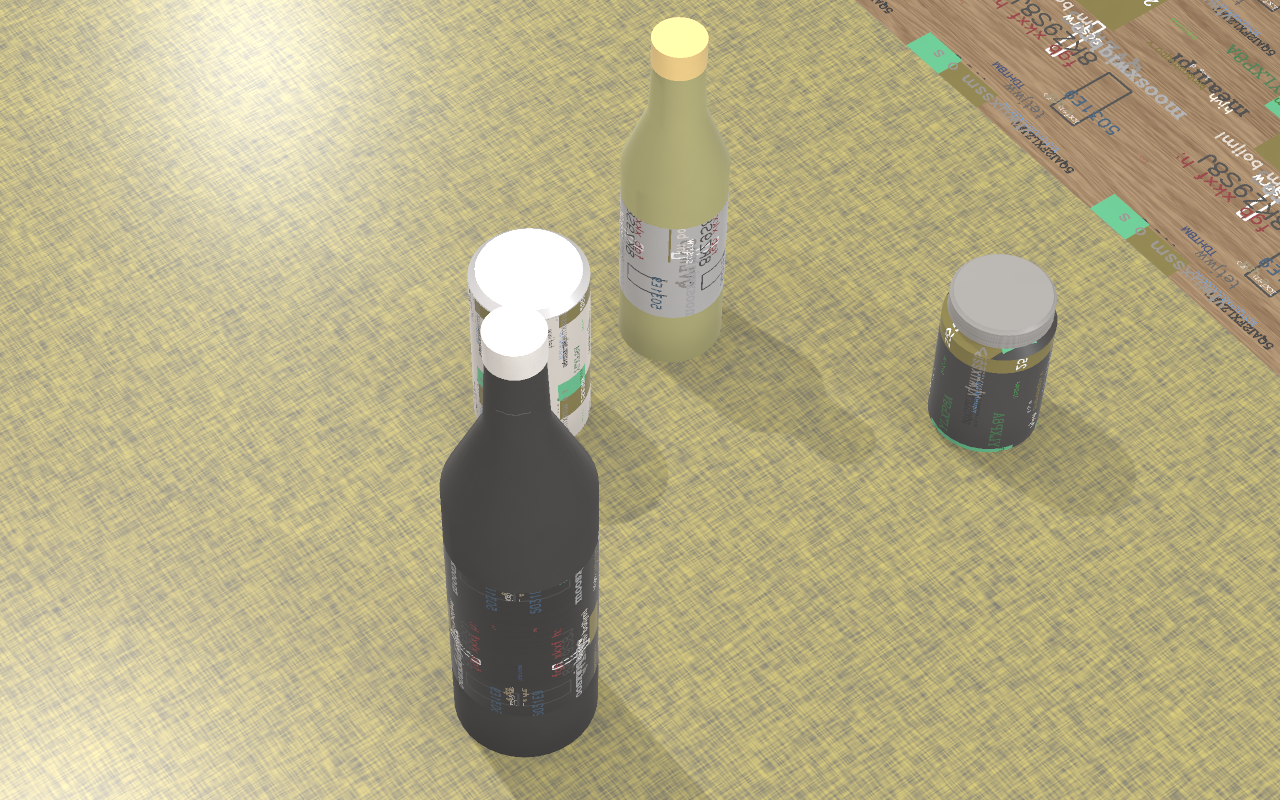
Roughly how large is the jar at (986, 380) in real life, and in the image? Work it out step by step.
Actual span ≈ 11.5 cm
Edge pixels: (973, 449), (1011, 255)
Span in pixels = sqrt((1011 - 973)^2 + (449 - 255)^2) = 198 px
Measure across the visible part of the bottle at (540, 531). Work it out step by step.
Actual span ≈ 7.4 cm
Edge pixels: (442, 531), (598, 531)
Span in pixels = 598 - 442 = 156 px
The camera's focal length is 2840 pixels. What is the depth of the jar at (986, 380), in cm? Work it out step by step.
Distance from the camera = focal length * actual span / span in pixels = 2840 * 11.5 / 198 = 164.9 cm
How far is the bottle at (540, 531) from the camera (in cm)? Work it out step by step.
Distance from the camera = focal length * actual span / span in pixels = 2840 * 7.4 / 156 = 134.7 cm
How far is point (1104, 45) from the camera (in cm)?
313.9
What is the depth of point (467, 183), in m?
1.724
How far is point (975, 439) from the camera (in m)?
1.587
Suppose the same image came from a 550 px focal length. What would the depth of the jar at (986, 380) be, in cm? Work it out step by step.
Distance from the camera = focal length * actual span / span in pixels = 550 * 11.5 / 198 = 31.9 cm
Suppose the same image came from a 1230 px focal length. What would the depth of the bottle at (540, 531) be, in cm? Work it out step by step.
Distance from the camera = focal length * actual span / span in pixels = 1230 * 7.4 / 156 = 58.3 cm
